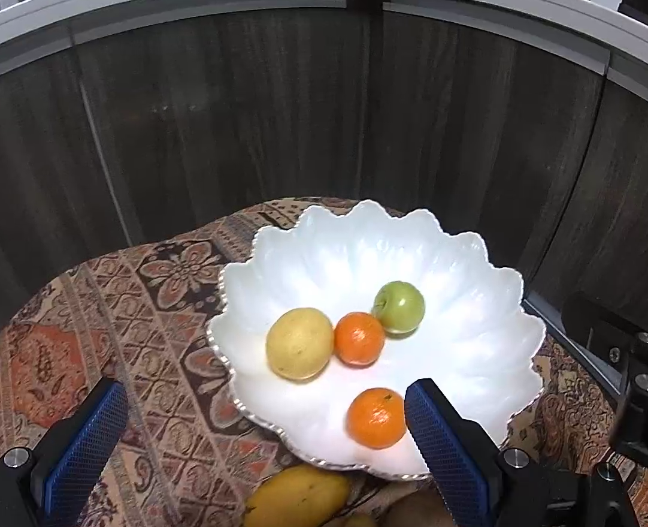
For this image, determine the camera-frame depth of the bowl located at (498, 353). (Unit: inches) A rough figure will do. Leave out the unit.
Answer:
12
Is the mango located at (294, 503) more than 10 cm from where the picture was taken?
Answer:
Yep.
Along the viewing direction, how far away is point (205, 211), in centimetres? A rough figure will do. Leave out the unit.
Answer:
55
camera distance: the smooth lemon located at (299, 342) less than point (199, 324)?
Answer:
Yep.
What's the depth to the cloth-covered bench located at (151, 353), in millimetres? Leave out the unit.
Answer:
314
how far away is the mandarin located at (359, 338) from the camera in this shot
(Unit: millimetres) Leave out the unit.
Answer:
299
